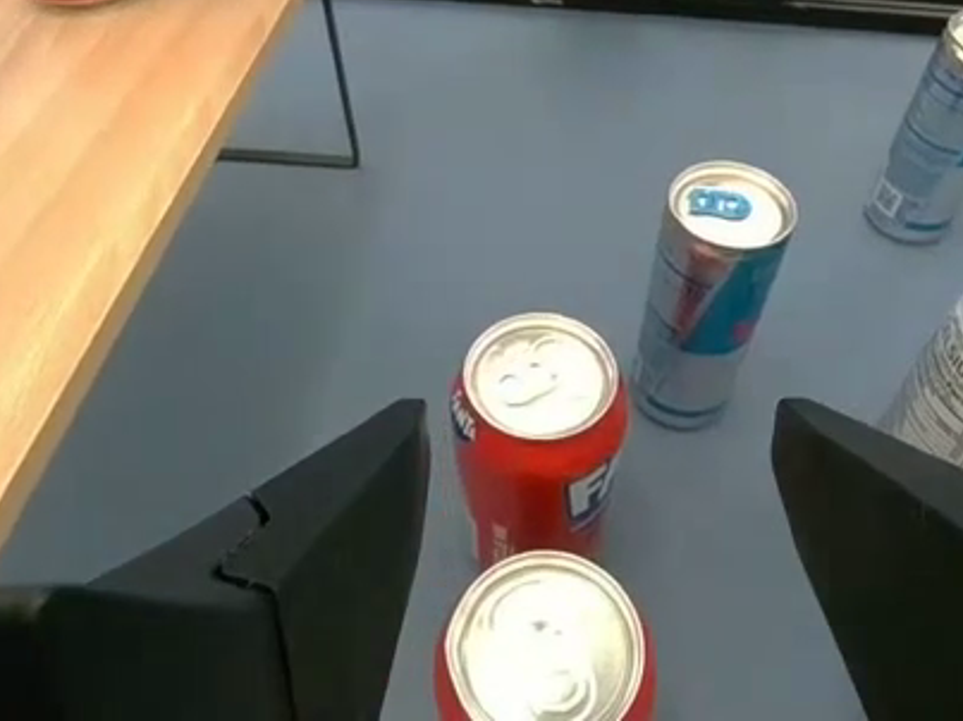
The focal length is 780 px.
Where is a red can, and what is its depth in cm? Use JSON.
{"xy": [536, 402], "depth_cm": 26.1}
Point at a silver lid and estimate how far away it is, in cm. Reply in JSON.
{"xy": [548, 638], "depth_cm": 20.3}
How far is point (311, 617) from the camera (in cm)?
6.5
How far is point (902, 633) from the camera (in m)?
0.076
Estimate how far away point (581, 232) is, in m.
0.493
